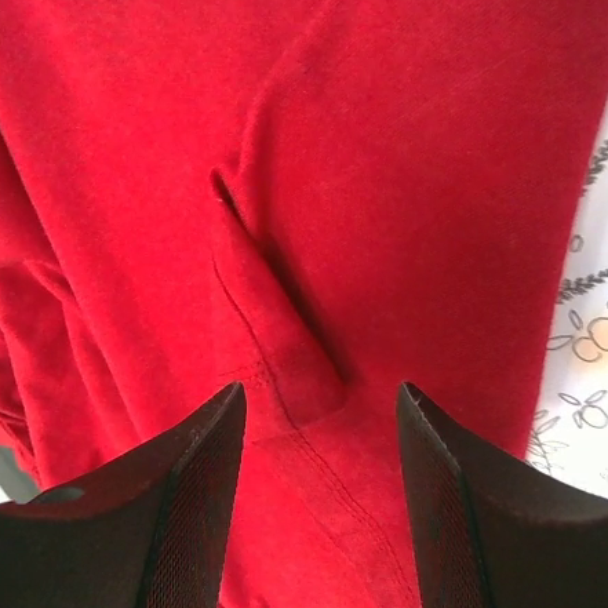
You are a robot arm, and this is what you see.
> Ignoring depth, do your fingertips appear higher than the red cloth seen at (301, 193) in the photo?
No.
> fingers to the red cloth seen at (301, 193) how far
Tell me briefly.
Approximately 0.058 metres.
